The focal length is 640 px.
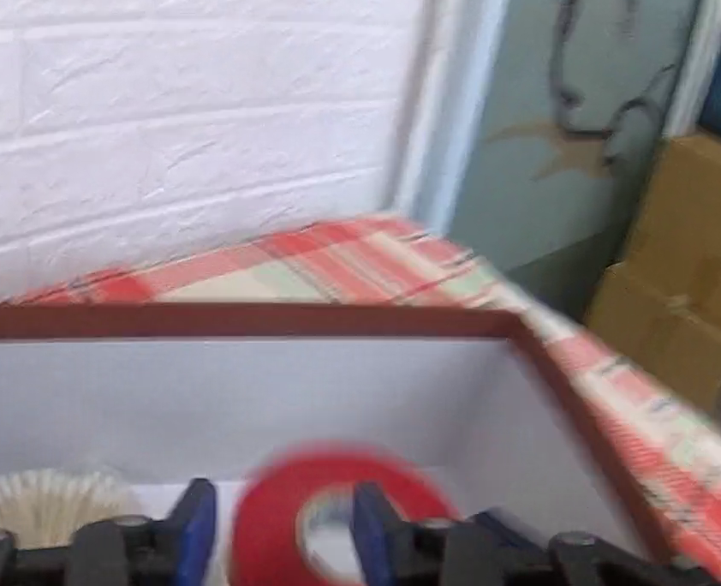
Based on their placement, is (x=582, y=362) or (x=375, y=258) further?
(x=375, y=258)

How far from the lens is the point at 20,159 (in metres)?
0.363

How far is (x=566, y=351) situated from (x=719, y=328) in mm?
810

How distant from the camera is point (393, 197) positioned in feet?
2.204

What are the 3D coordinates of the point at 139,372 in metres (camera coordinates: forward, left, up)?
(0.232, 0.084, -0.030)

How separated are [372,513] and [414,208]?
59.9 cm

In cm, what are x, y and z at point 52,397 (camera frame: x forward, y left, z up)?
(22.3, 11.7, -3.9)

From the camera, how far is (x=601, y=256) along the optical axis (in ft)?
4.239

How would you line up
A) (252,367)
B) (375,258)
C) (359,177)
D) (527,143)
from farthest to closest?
(527,143), (359,177), (375,258), (252,367)

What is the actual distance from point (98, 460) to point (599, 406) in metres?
0.310

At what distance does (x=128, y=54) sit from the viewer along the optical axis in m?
0.387

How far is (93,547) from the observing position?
0.083 metres

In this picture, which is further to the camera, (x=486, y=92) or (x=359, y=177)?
(x=486, y=92)

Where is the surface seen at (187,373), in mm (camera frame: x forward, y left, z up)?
(240, 67, -31)

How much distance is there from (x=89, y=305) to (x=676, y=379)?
1.146 metres

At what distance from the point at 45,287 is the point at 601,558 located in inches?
16.90

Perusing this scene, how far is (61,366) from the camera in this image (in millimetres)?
218

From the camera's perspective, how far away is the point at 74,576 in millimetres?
74

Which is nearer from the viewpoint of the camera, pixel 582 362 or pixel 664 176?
pixel 582 362

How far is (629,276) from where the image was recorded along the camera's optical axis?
44.81 inches

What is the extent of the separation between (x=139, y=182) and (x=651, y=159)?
1.180 metres

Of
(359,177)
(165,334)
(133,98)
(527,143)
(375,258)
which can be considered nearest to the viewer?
(165,334)

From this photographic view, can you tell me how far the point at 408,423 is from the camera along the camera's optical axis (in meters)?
0.299
